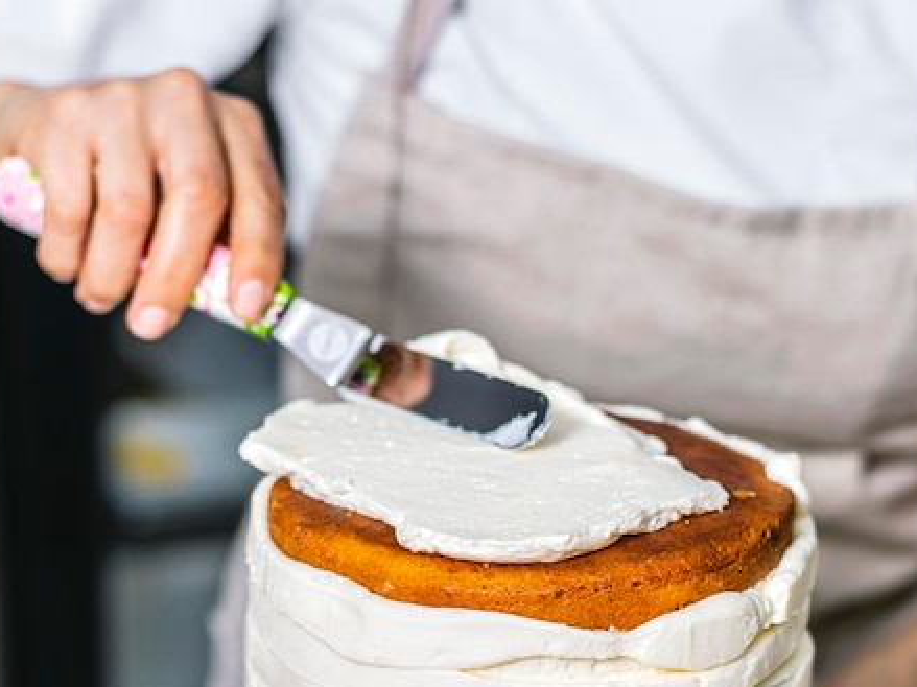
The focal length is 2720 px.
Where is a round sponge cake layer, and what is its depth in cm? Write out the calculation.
Pixel: (579, 577)
Opposite edges: (291, 556), (788, 539)
Size in pixels = sqrt((788 - 291)^2 + (556 - 539)^2) = 497 px
Actual size ≈ 14.6 cm
Distance = focal length * actual size / size in pixels = 2720 * 14.6 / 497 = 79.9 cm
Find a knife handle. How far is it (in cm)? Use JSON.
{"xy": [209, 289], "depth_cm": 88.0}
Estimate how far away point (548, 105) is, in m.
1.088
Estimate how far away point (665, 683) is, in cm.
79.5
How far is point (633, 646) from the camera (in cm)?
78.8
